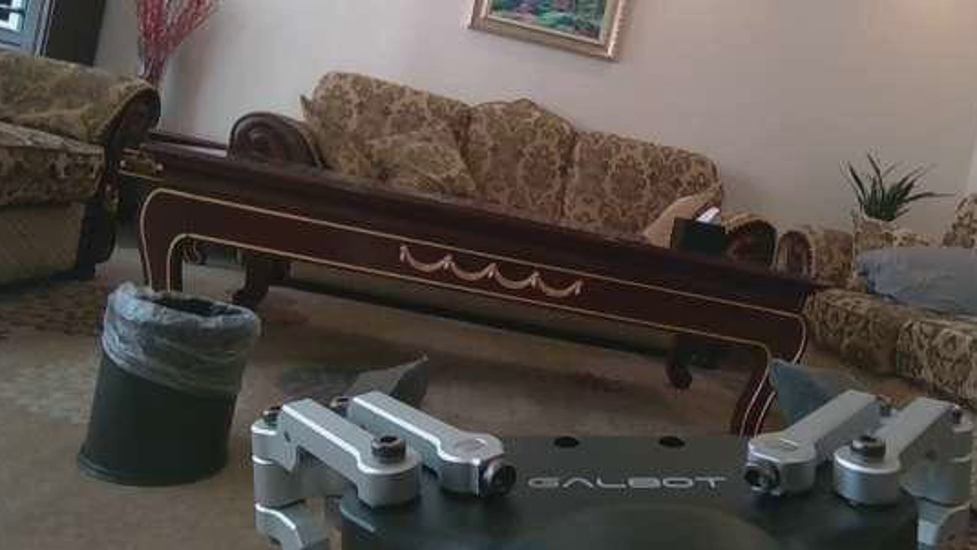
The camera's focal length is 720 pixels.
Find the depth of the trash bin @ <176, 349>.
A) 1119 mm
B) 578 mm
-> A) 1119 mm
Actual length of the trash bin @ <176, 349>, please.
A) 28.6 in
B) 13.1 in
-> B) 13.1 in
